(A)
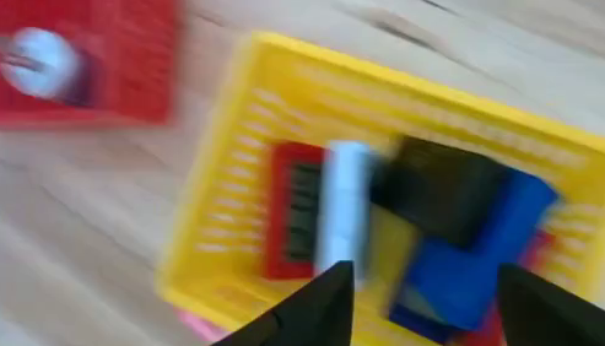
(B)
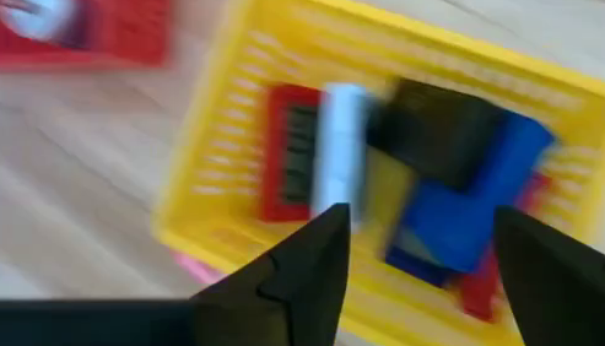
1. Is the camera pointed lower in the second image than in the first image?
yes
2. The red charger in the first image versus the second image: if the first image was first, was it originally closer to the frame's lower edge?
yes
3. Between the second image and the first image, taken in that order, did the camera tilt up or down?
up
